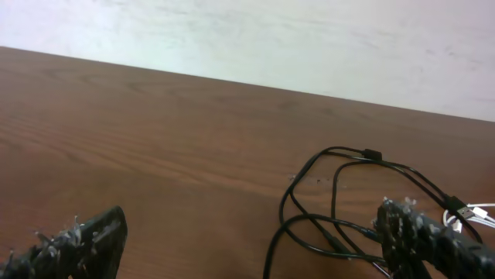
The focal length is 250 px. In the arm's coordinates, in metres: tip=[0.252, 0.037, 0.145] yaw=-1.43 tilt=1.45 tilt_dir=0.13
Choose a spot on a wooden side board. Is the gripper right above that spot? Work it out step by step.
Wooden side board: at (182, 147)
Spot straight below the gripper: below the image
Gap right in the image ~ -0.082 m
Gap up in the image ~ 0.249 m
Image right, in the arm's axes = (cos(yaw), sin(yaw)) = (cos(-1.43), sin(-1.43)) = (0.140, -0.990)
Image up, in the arm's axes = (-sin(yaw), cos(yaw)) = (0.990, 0.140)
Move = gap right * image right + gap up * image up = -0.082 * (0.140, -0.990) + 0.249 * (0.990, 0.140) = (0.235, 0.116) m
New position = tip + move = (0.252, 0.037) + (0.235, 0.116) = (0.487, 0.153) m
Distance to move = sqrt(0.235**2 + 0.116**2) = 0.262 m
Lined up (within 0.02 m)? 0.262 >= 0.02, so no
